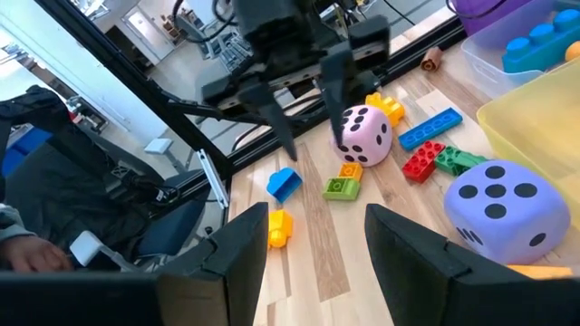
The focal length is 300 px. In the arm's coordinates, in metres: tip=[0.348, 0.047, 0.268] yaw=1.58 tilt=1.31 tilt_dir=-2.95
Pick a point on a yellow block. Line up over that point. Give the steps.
Yellow block: pixel (281, 221)
Going straight down, the gripper lands: below the picture
Offset right in the picture ~ -0.188 m
Offset up in the picture ~ 0.255 m
Picture right, in the arm's axes = (cos(yaw), sin(yaw)) = (cos(1.58), sin(1.58)) = (-0.009, 1.000)
Picture up, in the arm's axes = (-sin(yaw), cos(yaw)) = (-1.000, -0.009)
Move = offset right * picture right + offset up * picture up = -0.188 * (-0.009, 1.000) + 0.255 * (-1.000, -0.009) = (-0.253, -0.190) m
New position = tip + move = (0.348, 0.047) + (-0.253, -0.190) = (0.095, -0.143) m
Distance to move = sqrt((-0.253)**2 + (-0.190)**2) = 0.316 m
Lined up before the move (within 0.02 m)? 0.316 >= 0.02, so no
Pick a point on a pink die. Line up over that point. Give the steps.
Pink die: pixel (367, 130)
Going straight down, the gripper lands: below the picture
Offset right in the picture ~ 0.001 m
Offset up in the picture ~ 0.326 m
Picture right, in the arm's axes = (cos(yaw), sin(yaw)) = (cos(1.58), sin(1.58)) = (-0.009, 1.000)
Picture up, in the arm's axes = (-sin(yaw), cos(yaw)) = (-1.000, -0.009)
Move = offset right * picture right + offset up * picture up = 0.001 * (-0.009, 1.000) + 0.326 * (-1.000, -0.009) = (-0.326, -0.002) m
New position = tip + move = (0.348, 0.047) + (-0.326, -0.002) = (0.022, 0.045) m
Distance to move = sqrt((-0.326)**2 + (-0.002)**2) = 0.326 m
Lined up before the move (within 0.02 m)? 0.326 >= 0.02, so no
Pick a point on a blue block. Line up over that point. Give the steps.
Blue block: pixel (448, 119)
Going straight down, the gripper lands: below the picture
Offset right in the picture ~ 0.117 m
Offset up in the picture ~ 0.336 m
Picture right, in the arm's axes = (cos(yaw), sin(yaw)) = (cos(1.58), sin(1.58)) = (-0.009, 1.000)
Picture up, in the arm's axes = (-sin(yaw), cos(yaw)) = (-1.000, -0.009)
Move = offset right * picture right + offset up * picture up = 0.117 * (-0.009, 1.000) + 0.336 * (-1.000, -0.009) = (-0.337, 0.114) m
New position = tip + move = (0.348, 0.047) + (-0.337, 0.114) = (0.011, 0.161) m
Distance to move = sqrt((-0.337)**2 + 0.114**2) = 0.356 m
Lined up before the move (within 0.02 m)? 0.356 >= 0.02, so no
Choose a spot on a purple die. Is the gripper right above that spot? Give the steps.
Purple die: pixel (506, 208)
Going straight down, the gripper lands: below the picture
Offset right in the picture ~ 0.094 m
Offset up in the picture ~ 0.112 m
Picture right, in the arm's axes = (cos(yaw), sin(yaw)) = (cos(1.58), sin(1.58)) = (-0.009, 1.000)
Picture up, in the arm's axes = (-sin(yaw), cos(yaw)) = (-1.000, -0.009)
Move = offset right * picture right + offset up * picture up = 0.094 * (-0.009, 1.000) + 0.112 * (-1.000, -0.009) = (-0.113, 0.093) m
New position = tip + move = (0.348, 0.047) + (-0.113, 0.093) = (0.235, 0.140) m
Distance to move = sqrt((-0.113)**2 + 0.093**2) = 0.146 m
Lined up (within 0.02 m)? 0.146 >= 0.02, so no
